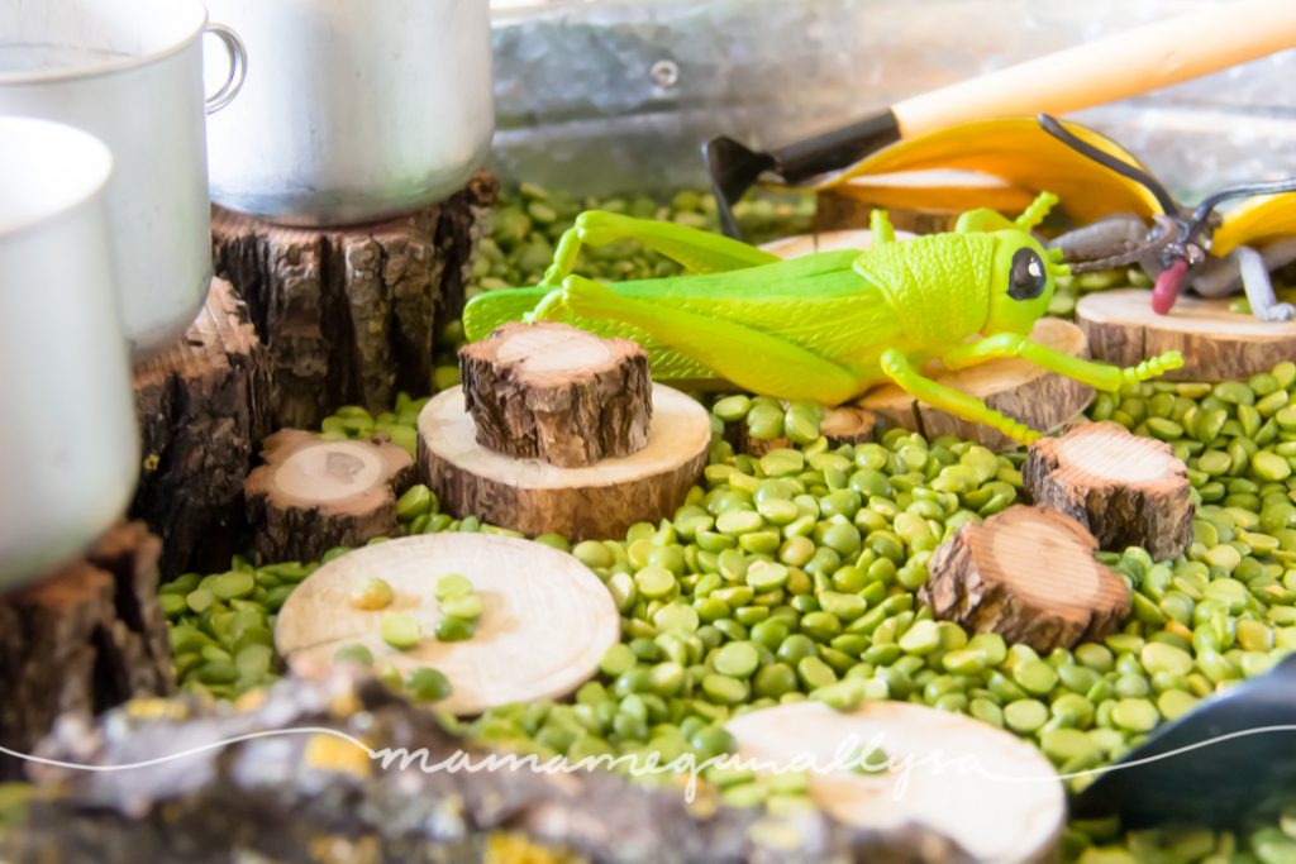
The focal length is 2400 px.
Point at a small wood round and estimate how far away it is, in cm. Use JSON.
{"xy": [510, 628], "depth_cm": 34.7}
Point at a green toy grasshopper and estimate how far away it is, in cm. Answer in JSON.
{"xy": [822, 308], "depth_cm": 40.3}
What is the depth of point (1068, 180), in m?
0.46
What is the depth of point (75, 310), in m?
0.29
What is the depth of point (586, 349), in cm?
37.8
